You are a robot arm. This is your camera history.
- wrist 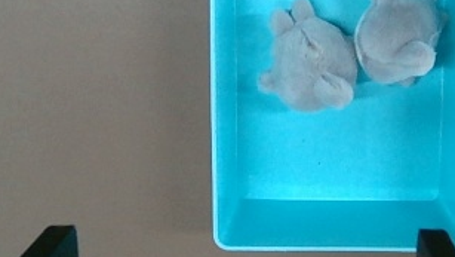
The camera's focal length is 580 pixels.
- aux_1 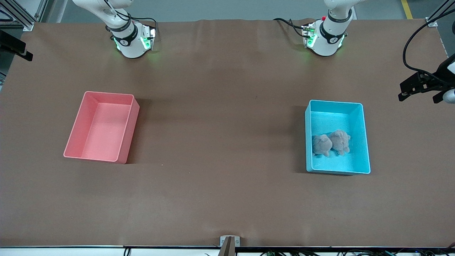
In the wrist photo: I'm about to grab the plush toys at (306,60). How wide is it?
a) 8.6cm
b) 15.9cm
a

